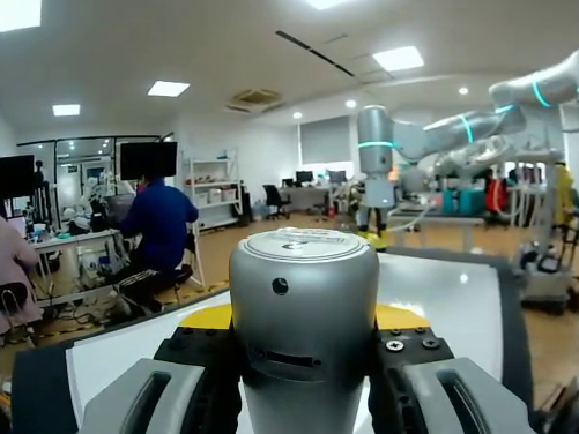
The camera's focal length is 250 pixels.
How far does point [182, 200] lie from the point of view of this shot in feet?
5.6
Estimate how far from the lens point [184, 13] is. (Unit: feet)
5.1
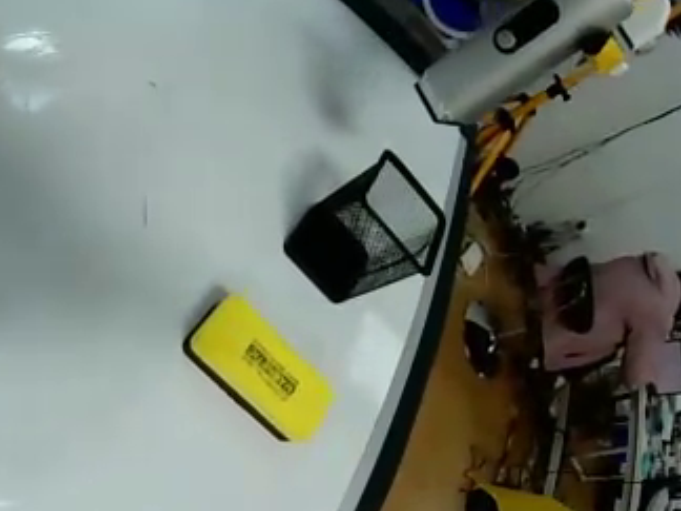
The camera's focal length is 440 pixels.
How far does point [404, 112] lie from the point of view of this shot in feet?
2.0
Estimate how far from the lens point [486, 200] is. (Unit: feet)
8.5
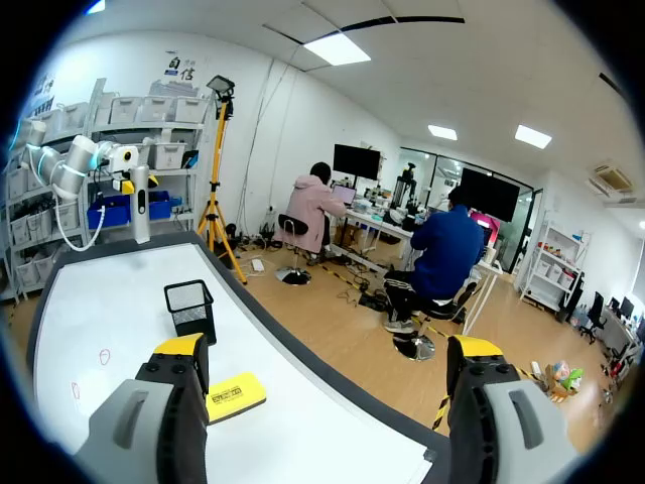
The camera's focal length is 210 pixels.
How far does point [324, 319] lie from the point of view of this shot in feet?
5.4
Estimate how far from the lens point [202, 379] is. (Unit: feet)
0.2
